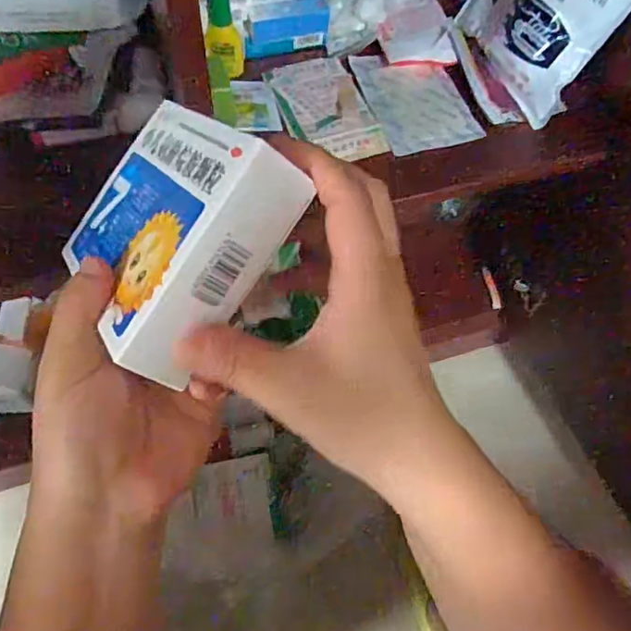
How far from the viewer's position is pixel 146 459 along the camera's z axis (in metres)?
0.256

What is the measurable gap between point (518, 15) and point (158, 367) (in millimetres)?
526

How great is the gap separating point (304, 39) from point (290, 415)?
502mm

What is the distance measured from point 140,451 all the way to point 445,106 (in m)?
0.470

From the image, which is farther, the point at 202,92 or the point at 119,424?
the point at 202,92

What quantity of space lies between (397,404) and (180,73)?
439mm

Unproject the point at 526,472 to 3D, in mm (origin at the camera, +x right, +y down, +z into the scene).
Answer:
(333, 246, 920)

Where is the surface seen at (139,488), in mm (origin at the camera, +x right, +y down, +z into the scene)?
(-73, 72, 252)

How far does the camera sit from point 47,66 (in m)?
0.529

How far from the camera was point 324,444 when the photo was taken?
0.779 feet

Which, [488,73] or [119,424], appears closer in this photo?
[119,424]

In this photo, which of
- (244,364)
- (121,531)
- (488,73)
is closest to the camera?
(244,364)

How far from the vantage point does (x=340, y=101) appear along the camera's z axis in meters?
0.578

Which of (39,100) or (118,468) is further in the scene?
(39,100)

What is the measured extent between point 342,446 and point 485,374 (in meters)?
0.768

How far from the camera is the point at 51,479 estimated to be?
236 mm

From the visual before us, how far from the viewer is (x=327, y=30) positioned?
0.603 metres

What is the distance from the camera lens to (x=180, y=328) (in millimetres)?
225

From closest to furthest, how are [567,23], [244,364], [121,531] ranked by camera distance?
[244,364] → [121,531] → [567,23]

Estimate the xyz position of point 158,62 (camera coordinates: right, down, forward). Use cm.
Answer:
(-14.6, -23.6, 54.5)

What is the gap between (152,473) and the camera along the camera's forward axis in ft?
0.845

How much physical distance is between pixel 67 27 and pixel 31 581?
1.550 ft

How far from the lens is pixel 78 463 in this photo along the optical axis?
237mm
